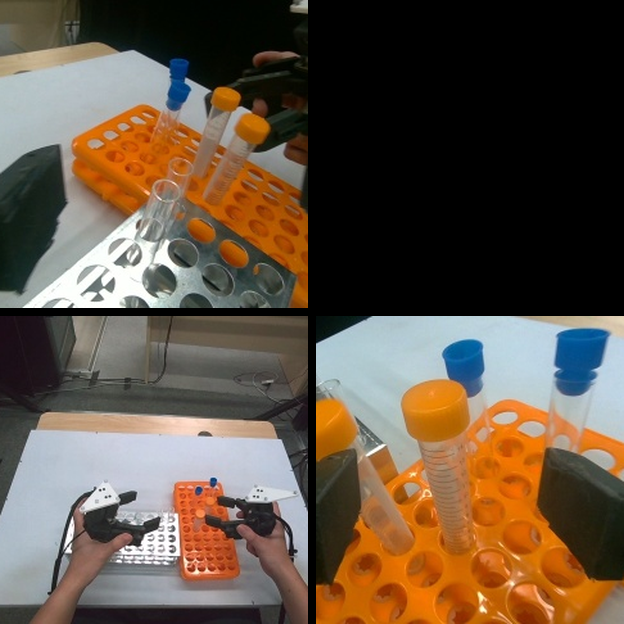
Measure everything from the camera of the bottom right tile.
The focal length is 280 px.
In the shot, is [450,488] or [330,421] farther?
[450,488]

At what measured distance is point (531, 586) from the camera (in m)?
0.127

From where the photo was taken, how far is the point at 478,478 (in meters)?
0.171

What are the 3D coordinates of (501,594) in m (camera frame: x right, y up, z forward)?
(0.013, -0.054, 0.125)

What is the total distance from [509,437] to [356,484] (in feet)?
0.410

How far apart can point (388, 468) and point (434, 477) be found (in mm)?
79

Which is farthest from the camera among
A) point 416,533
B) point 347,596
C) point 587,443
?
point 587,443

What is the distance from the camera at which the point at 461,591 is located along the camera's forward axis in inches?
5.08

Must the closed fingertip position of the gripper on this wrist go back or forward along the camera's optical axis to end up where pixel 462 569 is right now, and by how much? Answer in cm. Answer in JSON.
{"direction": "forward", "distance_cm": 2.1}

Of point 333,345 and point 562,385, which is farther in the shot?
point 333,345

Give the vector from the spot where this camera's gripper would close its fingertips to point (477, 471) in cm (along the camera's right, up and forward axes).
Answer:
(1.1, 0.5, 5.7)

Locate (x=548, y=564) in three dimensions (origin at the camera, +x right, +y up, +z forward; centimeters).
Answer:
(3.6, -4.3, 13.4)

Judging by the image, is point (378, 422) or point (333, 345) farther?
point (333, 345)

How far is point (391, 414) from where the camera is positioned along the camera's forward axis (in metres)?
0.301

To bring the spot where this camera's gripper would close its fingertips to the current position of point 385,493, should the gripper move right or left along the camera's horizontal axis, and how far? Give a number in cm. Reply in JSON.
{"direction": "left", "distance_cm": 2.9}

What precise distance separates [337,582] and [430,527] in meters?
0.056

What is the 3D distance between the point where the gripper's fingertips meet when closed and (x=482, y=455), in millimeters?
49

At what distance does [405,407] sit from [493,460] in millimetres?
98

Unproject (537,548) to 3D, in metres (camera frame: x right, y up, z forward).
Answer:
(0.031, -0.037, 0.137)

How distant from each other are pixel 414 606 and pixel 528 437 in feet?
0.405

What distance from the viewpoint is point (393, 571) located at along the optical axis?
0.135 m

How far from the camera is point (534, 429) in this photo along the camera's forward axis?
0.204 meters

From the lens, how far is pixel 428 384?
8.9 centimetres

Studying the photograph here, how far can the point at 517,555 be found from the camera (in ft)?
0.445

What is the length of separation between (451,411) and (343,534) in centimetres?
4.7

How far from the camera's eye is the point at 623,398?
11.00 inches

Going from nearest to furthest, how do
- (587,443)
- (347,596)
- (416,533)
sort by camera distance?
(347,596) < (416,533) < (587,443)
